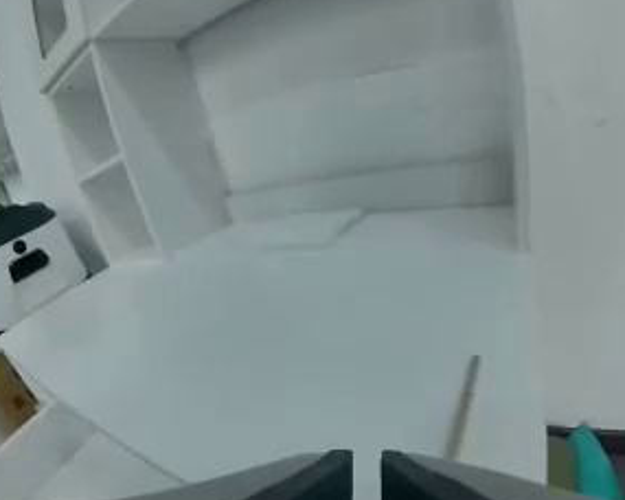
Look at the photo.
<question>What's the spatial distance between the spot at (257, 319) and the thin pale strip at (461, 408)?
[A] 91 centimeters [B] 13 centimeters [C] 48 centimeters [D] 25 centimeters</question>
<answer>D</answer>
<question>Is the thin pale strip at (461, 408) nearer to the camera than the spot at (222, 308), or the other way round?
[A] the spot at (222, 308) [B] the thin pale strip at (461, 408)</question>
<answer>B</answer>
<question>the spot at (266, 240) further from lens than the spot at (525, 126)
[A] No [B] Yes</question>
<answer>B</answer>
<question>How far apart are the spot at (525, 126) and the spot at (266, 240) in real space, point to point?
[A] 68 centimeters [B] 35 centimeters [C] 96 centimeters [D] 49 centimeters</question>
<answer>D</answer>
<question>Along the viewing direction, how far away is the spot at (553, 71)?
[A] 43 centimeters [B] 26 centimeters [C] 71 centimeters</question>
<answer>A</answer>
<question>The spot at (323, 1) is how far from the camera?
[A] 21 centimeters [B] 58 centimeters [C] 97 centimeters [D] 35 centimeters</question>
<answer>B</answer>
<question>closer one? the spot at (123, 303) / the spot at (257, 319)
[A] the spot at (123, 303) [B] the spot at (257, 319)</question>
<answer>B</answer>
